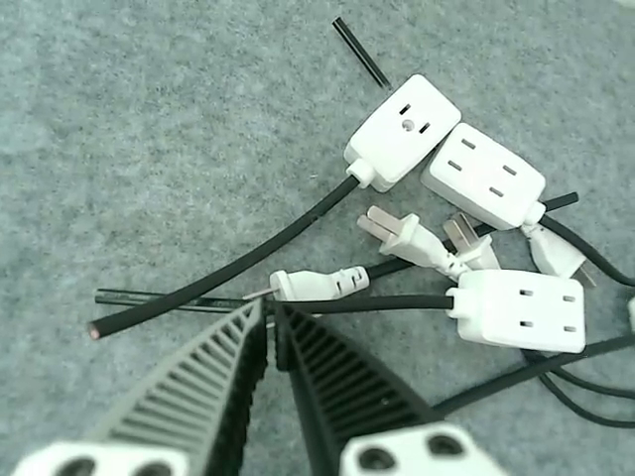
From the lens, the grey mat at 129,119 is about 7 inches away.
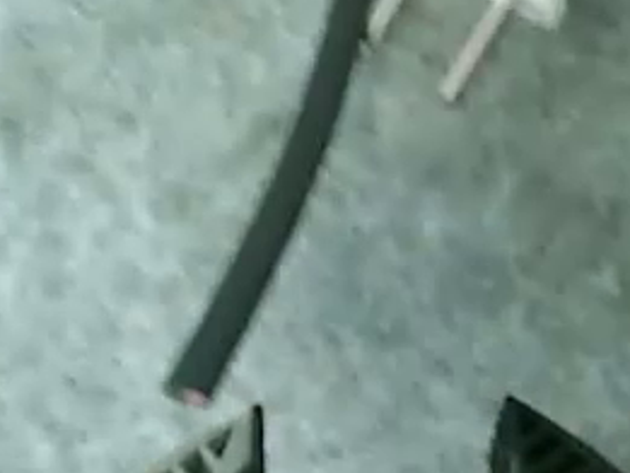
From the lens, the point at 95,368 is about 6 inches away.
